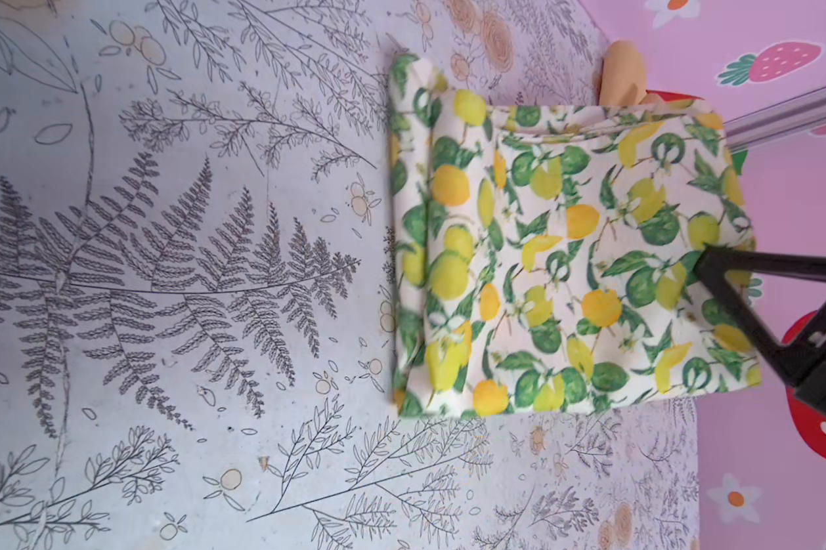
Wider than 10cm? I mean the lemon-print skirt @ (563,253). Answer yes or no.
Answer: yes
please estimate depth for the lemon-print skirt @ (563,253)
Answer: Approximately 26.3cm.
